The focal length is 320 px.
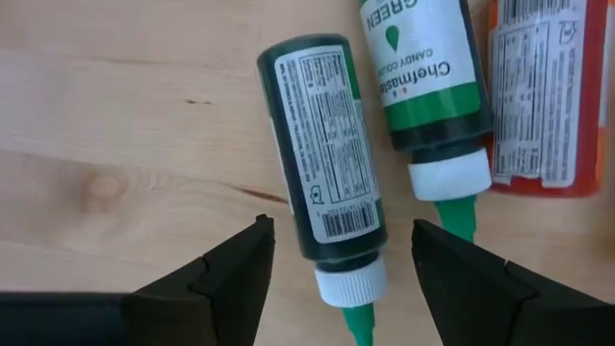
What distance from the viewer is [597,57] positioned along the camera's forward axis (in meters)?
0.100

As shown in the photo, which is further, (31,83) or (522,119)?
(31,83)

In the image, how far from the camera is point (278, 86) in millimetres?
107

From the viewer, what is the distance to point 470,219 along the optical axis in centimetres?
11.6

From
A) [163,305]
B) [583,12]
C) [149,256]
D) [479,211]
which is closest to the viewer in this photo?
[163,305]

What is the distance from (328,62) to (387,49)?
0.022 m

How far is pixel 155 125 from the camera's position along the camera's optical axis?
0.155 m

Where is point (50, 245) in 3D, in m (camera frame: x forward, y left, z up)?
(0.169, 0.136, -0.038)

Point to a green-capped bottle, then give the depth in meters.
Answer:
(324, 164), 0.110 meters

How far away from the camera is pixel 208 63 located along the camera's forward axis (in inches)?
5.88

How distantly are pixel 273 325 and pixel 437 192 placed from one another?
107 mm

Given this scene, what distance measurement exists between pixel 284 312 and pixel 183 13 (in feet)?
0.498

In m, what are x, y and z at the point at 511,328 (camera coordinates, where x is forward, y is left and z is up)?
(0.059, -0.038, -0.029)

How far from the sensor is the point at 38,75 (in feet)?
0.519

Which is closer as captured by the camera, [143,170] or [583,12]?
[583,12]

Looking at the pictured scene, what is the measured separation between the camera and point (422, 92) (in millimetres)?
107

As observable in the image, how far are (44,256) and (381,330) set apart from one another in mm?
181

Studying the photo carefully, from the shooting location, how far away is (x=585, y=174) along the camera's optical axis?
4.09 inches
